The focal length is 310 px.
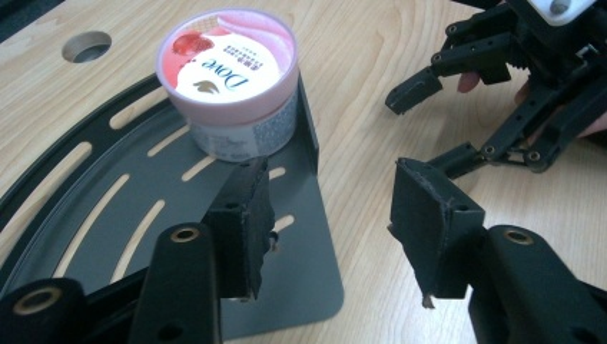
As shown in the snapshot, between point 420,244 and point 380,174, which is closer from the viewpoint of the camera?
point 420,244

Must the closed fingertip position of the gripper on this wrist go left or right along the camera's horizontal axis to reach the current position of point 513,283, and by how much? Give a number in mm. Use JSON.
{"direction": "right", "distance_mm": 30}

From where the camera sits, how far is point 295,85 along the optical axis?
0.218m

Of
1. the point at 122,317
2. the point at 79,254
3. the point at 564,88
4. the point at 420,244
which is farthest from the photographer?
the point at 79,254

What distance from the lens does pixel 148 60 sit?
12.29 inches

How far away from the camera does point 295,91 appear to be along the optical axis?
0.731ft

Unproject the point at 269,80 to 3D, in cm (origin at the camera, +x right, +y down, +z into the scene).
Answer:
(-2.1, -5.8, 19.7)

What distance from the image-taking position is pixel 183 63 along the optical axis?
205mm

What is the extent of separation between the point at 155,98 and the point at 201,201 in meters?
0.120

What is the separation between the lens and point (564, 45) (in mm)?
172

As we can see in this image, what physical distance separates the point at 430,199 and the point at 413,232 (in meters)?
0.015

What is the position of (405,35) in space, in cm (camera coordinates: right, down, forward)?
(10.8, -14.5, 32.7)

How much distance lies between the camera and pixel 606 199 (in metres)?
0.232

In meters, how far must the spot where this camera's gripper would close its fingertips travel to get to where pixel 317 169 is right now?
0.122

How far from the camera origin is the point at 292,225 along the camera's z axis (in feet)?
0.732

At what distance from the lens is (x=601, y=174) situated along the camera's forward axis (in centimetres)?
24.3

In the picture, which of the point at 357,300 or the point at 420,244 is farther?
the point at 357,300

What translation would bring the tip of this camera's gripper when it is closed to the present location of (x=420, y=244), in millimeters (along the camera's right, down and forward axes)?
(24, 13, -24)

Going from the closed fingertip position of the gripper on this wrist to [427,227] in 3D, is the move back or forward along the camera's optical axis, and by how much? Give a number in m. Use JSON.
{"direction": "back", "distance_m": 0.028}

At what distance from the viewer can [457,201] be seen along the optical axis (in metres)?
0.079

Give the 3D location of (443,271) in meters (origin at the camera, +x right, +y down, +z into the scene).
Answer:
(0.036, 0.026, 0.081)

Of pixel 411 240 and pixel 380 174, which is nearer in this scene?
pixel 411 240

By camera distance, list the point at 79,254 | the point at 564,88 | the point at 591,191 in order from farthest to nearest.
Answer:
1. the point at 591,191
2. the point at 79,254
3. the point at 564,88

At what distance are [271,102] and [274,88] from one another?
1.0 centimetres

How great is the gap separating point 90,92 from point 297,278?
26.0 centimetres

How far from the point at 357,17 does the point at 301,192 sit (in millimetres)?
222

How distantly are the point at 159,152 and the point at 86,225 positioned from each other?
74mm
